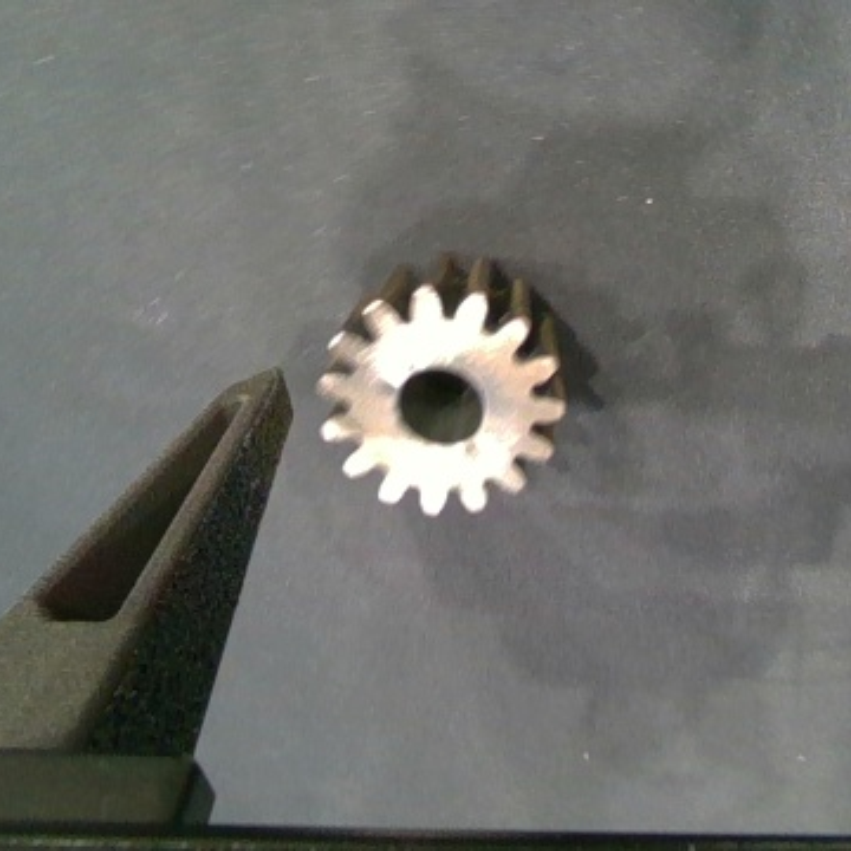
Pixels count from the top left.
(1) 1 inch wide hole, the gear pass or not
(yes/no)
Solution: No.
